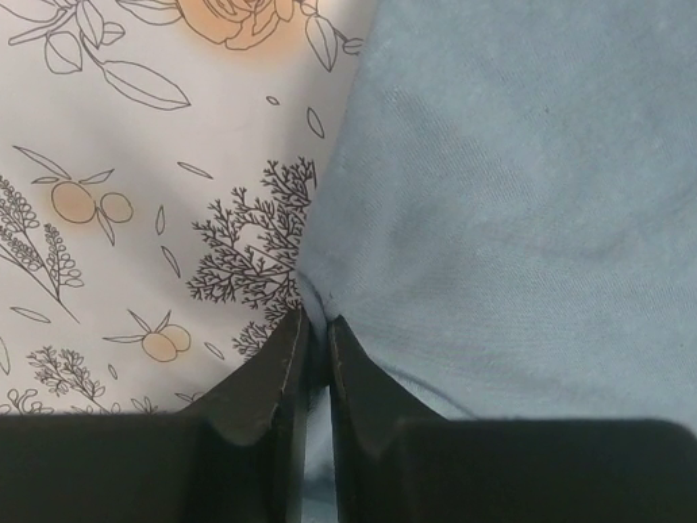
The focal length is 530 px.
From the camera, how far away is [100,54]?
0.116 meters

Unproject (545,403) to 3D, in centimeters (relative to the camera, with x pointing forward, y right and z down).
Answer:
(17.0, 6.2, 4.5)

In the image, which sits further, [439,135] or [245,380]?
[439,135]

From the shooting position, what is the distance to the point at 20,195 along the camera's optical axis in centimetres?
12.9

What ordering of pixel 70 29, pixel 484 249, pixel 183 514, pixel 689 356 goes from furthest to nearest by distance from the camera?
1. pixel 689 356
2. pixel 484 249
3. pixel 70 29
4. pixel 183 514

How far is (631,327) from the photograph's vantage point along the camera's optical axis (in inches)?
6.21

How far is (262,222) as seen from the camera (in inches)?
5.36

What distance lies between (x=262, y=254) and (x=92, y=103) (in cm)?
5.5

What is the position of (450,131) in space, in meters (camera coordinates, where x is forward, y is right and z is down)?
(0.127, 0.024, -0.031)

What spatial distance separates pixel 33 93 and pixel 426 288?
10.9 cm

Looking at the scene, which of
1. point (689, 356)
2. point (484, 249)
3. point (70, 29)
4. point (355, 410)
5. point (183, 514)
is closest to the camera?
point (183, 514)

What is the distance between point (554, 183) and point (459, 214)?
24mm

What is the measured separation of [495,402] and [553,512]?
0.473 ft

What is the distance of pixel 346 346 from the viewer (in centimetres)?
11.4

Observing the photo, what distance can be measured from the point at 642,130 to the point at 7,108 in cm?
15.2

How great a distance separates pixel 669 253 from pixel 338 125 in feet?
0.317

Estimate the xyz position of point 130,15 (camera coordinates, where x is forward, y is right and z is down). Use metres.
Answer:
(0.112, -0.048, -0.054)

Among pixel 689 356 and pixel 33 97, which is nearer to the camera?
pixel 33 97

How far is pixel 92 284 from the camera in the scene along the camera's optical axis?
0.142 metres

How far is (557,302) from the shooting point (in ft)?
0.496

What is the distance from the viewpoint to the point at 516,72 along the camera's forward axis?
12.2 cm

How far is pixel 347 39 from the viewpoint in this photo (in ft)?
0.386

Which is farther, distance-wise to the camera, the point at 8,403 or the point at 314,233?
the point at 8,403
